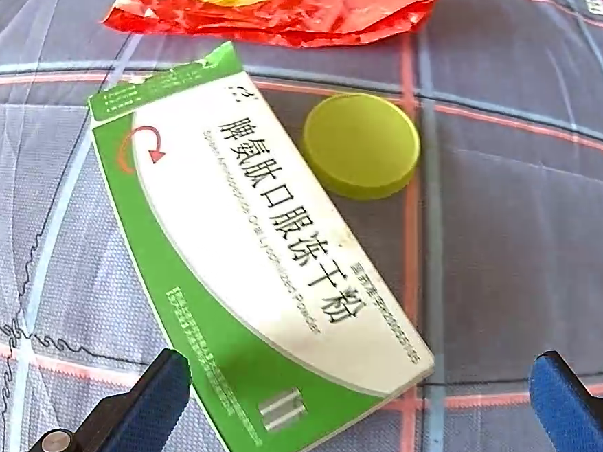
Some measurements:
Q1. The plaid cloth located at column 540, row 233 — depth, in cm? Number only.
A1. 20.2

Q2. Does the yellow-green lid located at column 361, row 144 surpass 4 centimetres in width? Return a boolean.
A2. True

Q3. Which would the camera see as farther away: the red wrapper located at column 286, row 0 or the yellow-green lid located at column 361, row 144?
A3. red wrapper

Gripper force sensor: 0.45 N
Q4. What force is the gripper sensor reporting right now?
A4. The gripper force sensor reads 0.45 N.

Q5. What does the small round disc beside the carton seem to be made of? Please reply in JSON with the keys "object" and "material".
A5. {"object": "round disc", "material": "plastic"}

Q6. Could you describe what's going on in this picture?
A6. A green and white box with Chinese and English text lies at an angle on a checked cloth, next to a round yellow-green lid. Part of a shiny red package shows at the top edge. Dark gripper fingertips poke in at the bottom left and right.

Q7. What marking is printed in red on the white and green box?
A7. A curved arrow

